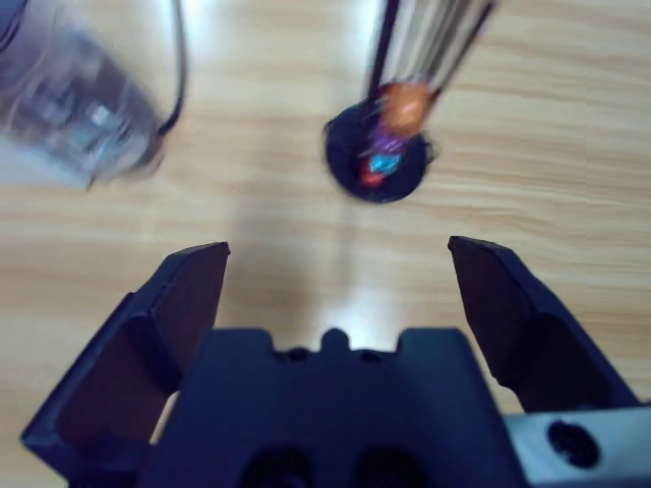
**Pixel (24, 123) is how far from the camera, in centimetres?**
approx. 18.6 centimetres

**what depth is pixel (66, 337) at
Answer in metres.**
approx. 0.280 metres

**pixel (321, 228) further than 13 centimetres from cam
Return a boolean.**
true

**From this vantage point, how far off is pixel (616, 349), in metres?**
approx. 0.307 metres

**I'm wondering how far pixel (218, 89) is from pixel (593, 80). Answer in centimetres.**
approx. 43.0 centimetres

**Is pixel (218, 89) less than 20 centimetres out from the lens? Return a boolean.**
false

